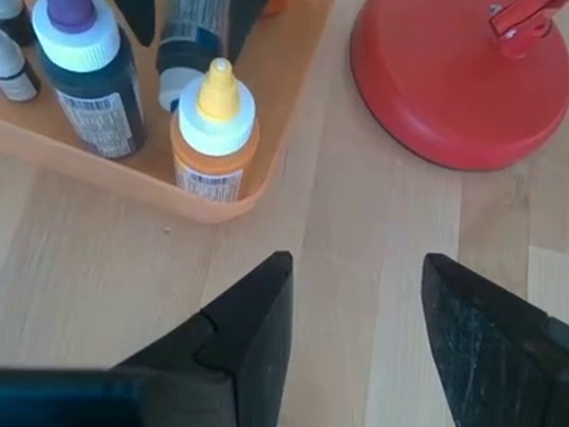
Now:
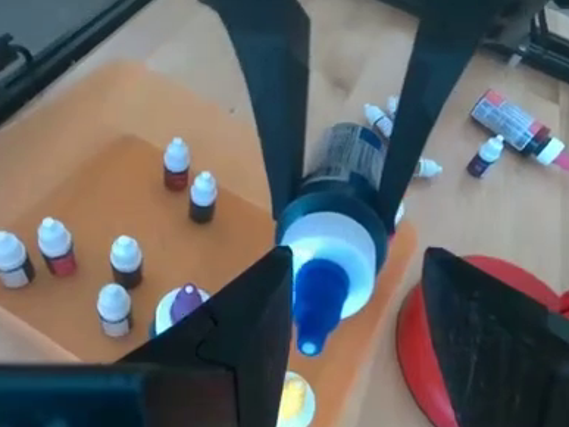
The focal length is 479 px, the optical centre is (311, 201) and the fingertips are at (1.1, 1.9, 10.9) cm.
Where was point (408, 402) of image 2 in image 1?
[369, 120]
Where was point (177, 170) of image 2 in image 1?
out of view
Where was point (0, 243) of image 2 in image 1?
out of view
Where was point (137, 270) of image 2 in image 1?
[21, 12]
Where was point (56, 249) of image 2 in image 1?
out of view
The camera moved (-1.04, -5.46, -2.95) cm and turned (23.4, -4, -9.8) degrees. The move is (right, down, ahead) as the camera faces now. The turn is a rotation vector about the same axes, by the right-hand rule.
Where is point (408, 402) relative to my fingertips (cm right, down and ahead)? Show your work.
In image 1: (369, 120)
Lens distortion: small
Corrected for the turn = (369, 120) rotated by (-23.4, 4, 9.8) degrees = (401, 333)
Disparity in y = 333 - 402 = -69 px
Pixels from centre = 333 - 201 = 132 px
Depth = (focal length × move down - pixels from centre × move ahead) / disparity = (479 × (-5.46) - 132 × (-2.95)) / (-69) = (-2615.34 - (-389.4)) / (-69) = -2225.94 / (-69) = 32.3 cm
Right of the camera = (x - centre x) × depth / focal length = (408 - 311) × 32.3 / 479 = 6.5 cm
Down from the camera = (y - centre y) × depth / focal length = (402 - 201) × 32.3 / 479 = 13.6 cm
From the fingertips = (right, down, depth) - fingertips = (6.5, 13.6, 32.3) - (1.1, 1.9, 10.9) = (5.4, 11.7, 21.4) cm
Between the fingers? no
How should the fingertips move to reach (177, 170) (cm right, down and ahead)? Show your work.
In image 1: out of view, so can't triangulate
Depth ≈ 34.5 cm
Right of the camera = (x - centre x) × depth / focal length = (177 - 311) × 34.5 / 479 = -9.7 cm
Down from the camera = (y - centre y) × depth / focal length = (170 - 201) × 34.5 / 479 = -2.2 cm
From the fingertips = (right, down, depth) - fingertips = (-9.7, -2.2, 34.5) - (1.1, 1.9, 10.9) = (-10.8, -4.1, 23.6) cm
Between the fingers? no
